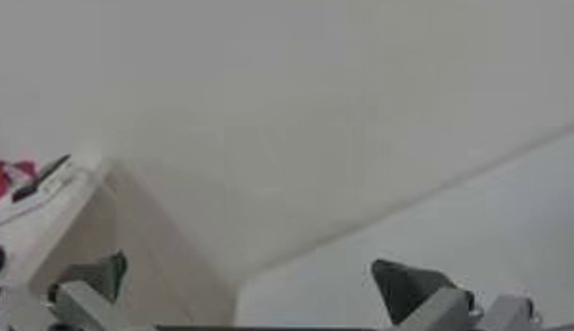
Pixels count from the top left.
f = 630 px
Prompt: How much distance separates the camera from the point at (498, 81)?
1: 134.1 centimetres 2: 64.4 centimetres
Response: 2

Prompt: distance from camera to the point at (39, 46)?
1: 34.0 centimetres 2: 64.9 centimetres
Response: 2

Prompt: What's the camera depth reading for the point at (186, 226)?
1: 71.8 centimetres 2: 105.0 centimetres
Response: 1

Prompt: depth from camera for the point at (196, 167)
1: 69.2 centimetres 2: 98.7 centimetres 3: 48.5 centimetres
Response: 1

